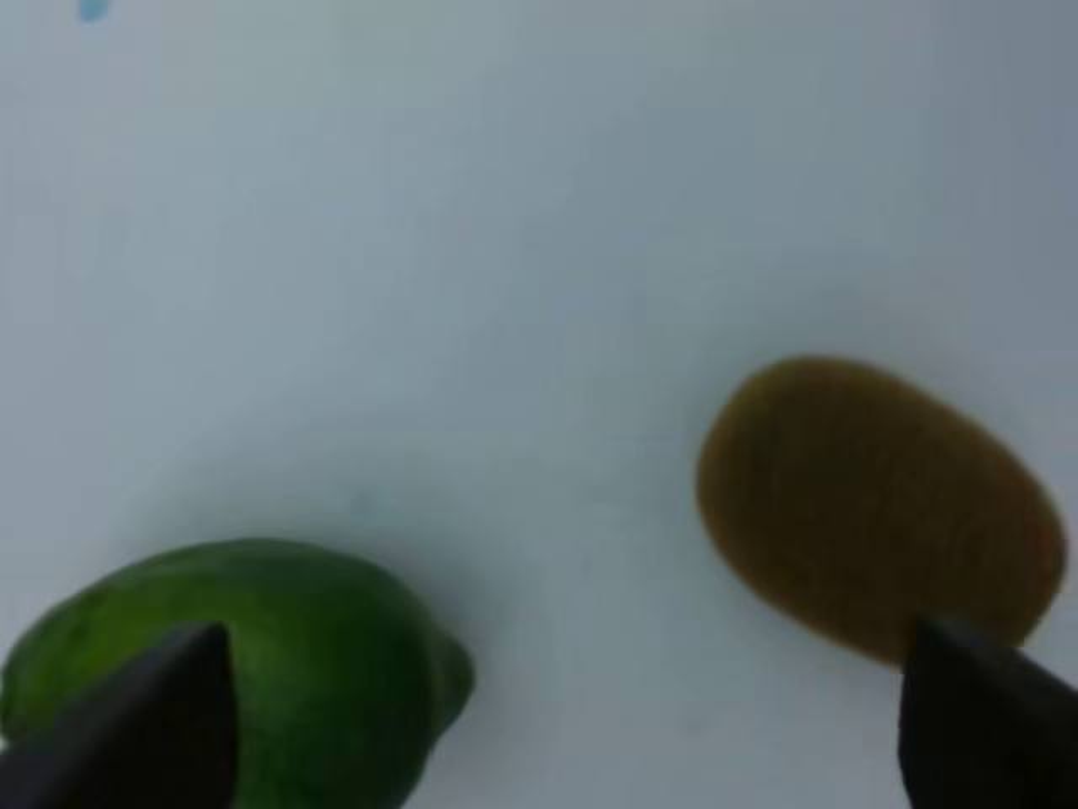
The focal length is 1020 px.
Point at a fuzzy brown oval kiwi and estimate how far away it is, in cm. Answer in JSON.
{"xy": [859, 501], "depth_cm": 21.4}
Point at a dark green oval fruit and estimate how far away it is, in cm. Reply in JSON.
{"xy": [354, 681], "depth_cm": 18.0}
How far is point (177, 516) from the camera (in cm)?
23.3
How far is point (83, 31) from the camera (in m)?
0.217
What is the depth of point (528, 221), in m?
0.233
